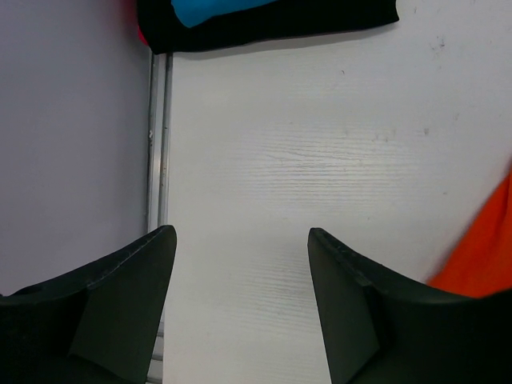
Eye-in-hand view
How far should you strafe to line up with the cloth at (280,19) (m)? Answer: Maybe 0.031 metres right.
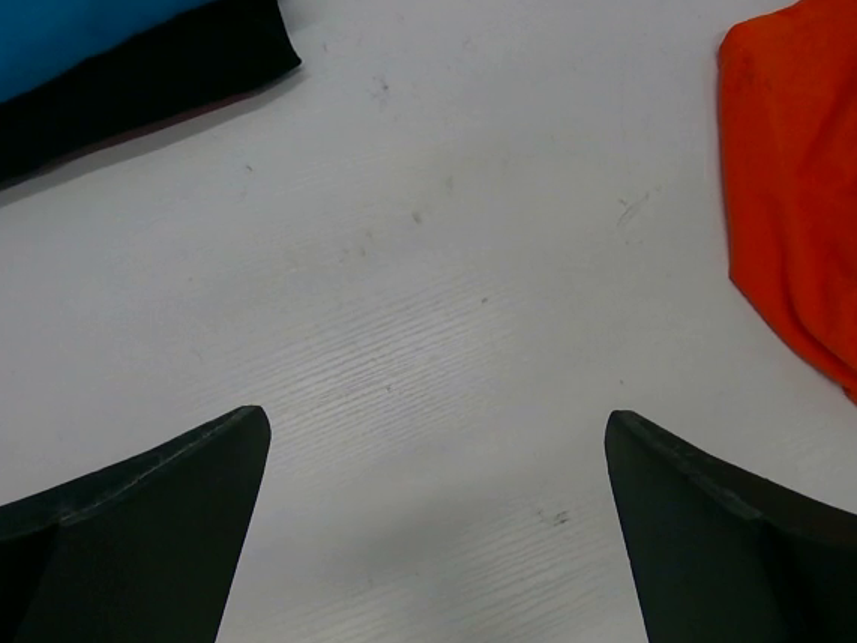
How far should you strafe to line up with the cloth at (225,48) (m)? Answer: Maybe 0.121 metres left.
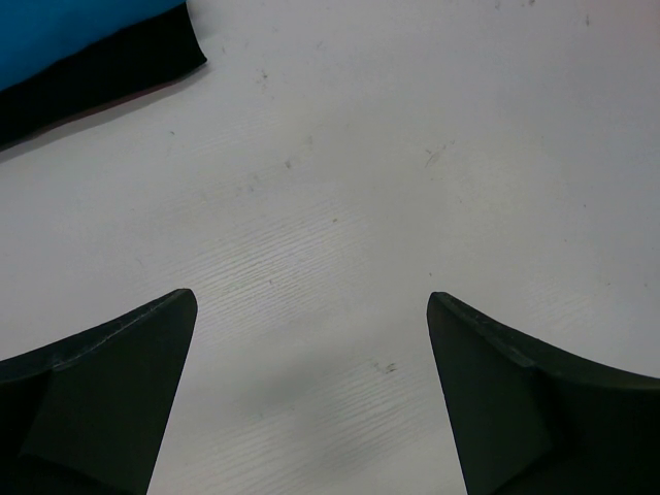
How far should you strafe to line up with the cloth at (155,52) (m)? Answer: Maybe 0.130 metres left.
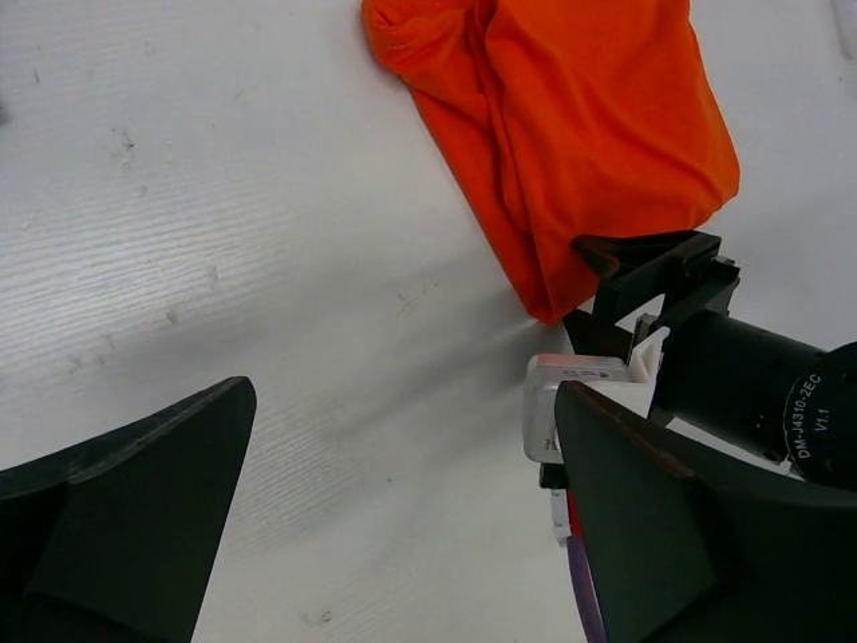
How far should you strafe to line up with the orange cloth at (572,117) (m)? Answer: Maybe 0.097 metres right.
